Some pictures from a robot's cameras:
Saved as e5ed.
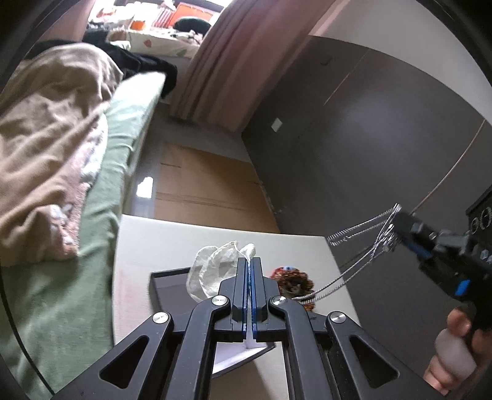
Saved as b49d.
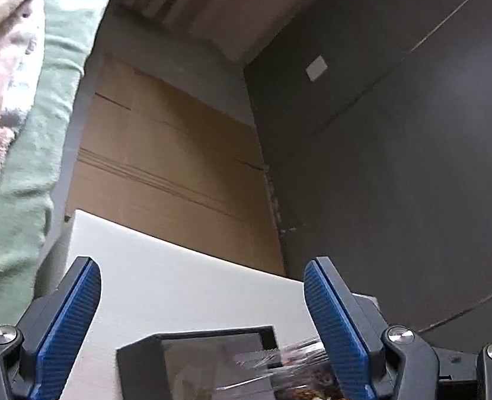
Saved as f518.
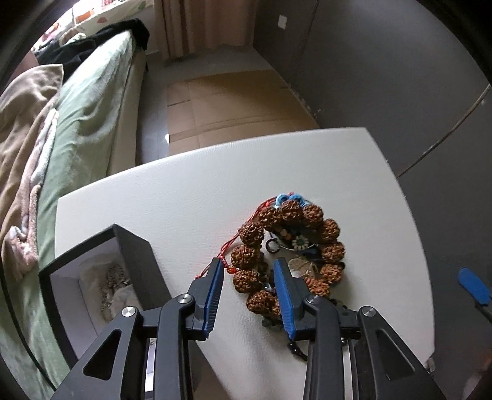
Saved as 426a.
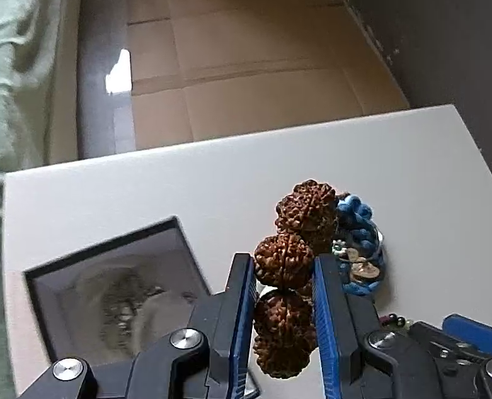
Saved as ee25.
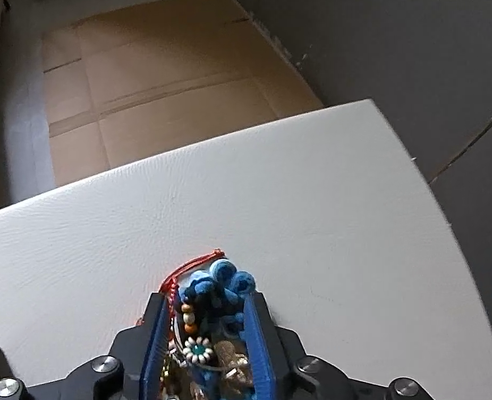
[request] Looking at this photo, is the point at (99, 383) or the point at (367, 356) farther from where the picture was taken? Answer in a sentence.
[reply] Depth comparison of the point at (99, 383) and the point at (367, 356): the farther is the point at (367, 356).
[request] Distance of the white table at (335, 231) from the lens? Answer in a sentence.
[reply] The camera is separated from the white table at (335, 231) by 7.5 in.
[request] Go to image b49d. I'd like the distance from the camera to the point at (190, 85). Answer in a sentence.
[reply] The image puts the point at (190, 85) at a depth of 53.9 in.
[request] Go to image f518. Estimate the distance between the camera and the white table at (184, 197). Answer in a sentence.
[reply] The z-distance from the camera to the white table at (184, 197) is 6.6 in.
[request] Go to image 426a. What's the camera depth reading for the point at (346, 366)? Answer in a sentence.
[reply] The point at (346, 366) appears at a camera distance of 2.9 in.
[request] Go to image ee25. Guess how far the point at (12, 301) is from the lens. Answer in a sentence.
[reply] The point at (12, 301) sits 5.6 in from the camera.
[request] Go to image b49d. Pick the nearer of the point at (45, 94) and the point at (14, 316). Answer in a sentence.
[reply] From the camera's viewpoint, the closer of the point at (45, 94) and the point at (14, 316) is the point at (14, 316).
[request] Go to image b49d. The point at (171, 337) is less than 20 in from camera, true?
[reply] yes
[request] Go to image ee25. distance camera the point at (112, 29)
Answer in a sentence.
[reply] Along the camera's viewing axis, the point at (112, 29) is 35.0 in out.
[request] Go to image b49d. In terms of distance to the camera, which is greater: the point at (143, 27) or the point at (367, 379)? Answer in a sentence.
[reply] Given the point at (143, 27) and the point at (367, 379), the farther one from the lens is the point at (143, 27).
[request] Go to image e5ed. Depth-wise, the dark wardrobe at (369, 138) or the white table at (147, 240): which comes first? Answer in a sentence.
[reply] Of the white table at (147, 240) and the dark wardrobe at (369, 138), the one nearer the lens is the white table.
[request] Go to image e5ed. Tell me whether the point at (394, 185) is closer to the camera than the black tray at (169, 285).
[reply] no
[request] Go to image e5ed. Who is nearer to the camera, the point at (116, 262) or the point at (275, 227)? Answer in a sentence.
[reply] Comparing the point at (116, 262) and the point at (275, 227), the smaller distance from the camera belongs to the point at (116, 262).
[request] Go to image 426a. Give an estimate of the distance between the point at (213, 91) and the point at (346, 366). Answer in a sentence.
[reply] Measured point to point, the point at (213, 91) and the point at (346, 366) are 34.9 in apart.
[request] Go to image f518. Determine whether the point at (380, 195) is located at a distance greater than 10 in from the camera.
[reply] no
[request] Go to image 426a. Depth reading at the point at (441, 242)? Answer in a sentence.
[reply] By my estimate, the point at (441, 242) is 11.6 in from the camera.
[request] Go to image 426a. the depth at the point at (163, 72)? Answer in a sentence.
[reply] Looking through the camera, the point at (163, 72) is about 36.1 in away.
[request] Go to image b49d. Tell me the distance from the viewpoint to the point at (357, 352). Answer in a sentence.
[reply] From where the picture was taken, the point at (357, 352) is about 3.1 in away.
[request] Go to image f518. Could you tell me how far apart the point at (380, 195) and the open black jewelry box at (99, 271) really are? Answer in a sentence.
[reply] The direct distance between the point at (380, 195) and the open black jewelry box at (99, 271) works out to 11.8 in.
